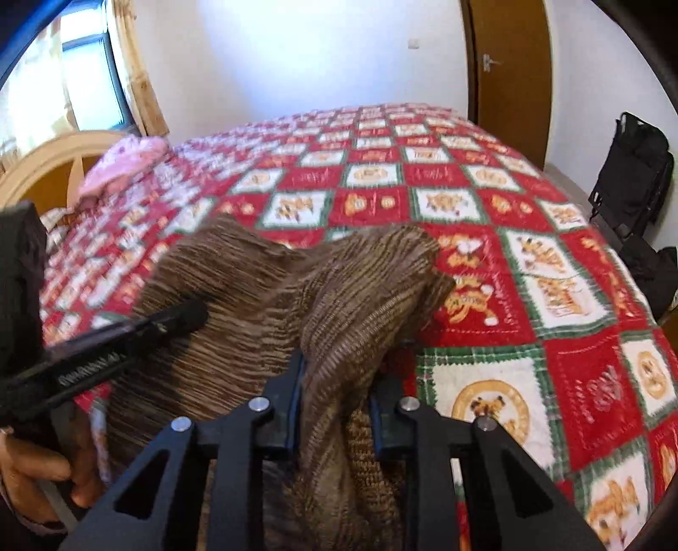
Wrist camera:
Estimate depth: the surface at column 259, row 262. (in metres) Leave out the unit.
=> 0.183
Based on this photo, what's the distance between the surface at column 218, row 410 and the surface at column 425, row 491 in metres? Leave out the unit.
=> 0.133
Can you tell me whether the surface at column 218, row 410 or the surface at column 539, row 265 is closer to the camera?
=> surface at column 218, row 410
